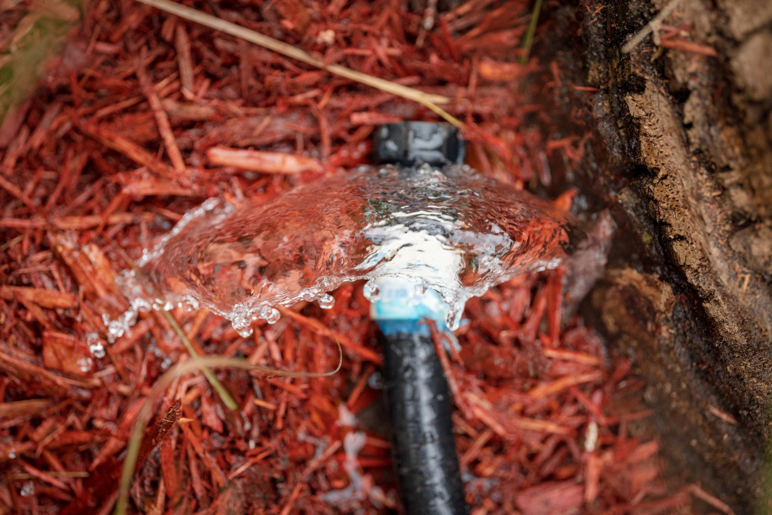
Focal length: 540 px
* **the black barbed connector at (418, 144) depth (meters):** 0.151
